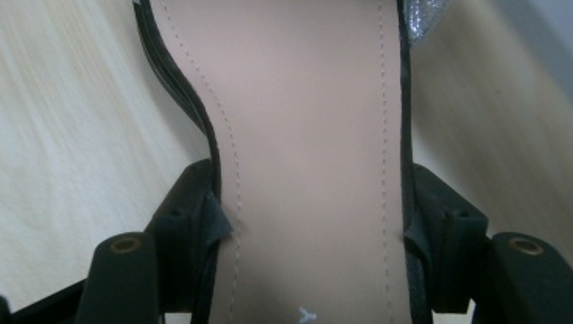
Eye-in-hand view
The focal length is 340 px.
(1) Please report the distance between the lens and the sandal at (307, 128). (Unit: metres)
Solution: 0.089 m
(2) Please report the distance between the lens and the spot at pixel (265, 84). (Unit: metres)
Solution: 0.091 m
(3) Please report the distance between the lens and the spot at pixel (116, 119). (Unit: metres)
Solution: 0.123 m
